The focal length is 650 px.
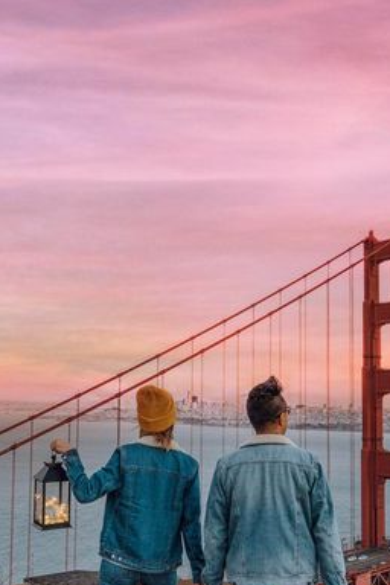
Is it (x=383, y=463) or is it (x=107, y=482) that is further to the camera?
(x=383, y=463)

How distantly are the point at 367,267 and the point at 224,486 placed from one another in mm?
19696

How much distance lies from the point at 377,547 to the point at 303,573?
60.5 ft

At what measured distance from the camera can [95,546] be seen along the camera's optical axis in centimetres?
5228

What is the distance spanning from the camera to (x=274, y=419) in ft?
8.95

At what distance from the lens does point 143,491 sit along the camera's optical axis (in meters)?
3.00

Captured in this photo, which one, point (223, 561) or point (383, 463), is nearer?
point (223, 561)

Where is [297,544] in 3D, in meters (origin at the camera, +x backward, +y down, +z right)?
(-2.54, 1.04, 0.42)

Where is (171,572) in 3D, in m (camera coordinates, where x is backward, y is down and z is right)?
(-2.98, 1.34, -0.12)

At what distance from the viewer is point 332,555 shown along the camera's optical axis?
2.55 m

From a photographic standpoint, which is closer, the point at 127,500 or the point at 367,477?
the point at 127,500

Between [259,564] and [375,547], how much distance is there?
18457 millimetres

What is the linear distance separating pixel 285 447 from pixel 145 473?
75 centimetres

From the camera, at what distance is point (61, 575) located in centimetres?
895

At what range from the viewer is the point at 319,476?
8.63 feet

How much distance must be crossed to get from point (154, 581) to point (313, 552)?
824 millimetres

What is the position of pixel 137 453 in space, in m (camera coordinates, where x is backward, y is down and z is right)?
(-3.05, 0.78, -0.27)

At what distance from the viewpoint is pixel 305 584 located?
251 centimetres

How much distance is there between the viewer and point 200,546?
298 cm

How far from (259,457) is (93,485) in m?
0.81

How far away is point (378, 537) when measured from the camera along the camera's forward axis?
19310mm

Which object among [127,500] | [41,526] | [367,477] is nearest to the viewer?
[127,500]

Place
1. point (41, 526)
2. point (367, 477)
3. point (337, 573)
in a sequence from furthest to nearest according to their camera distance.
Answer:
point (367, 477), point (41, 526), point (337, 573)
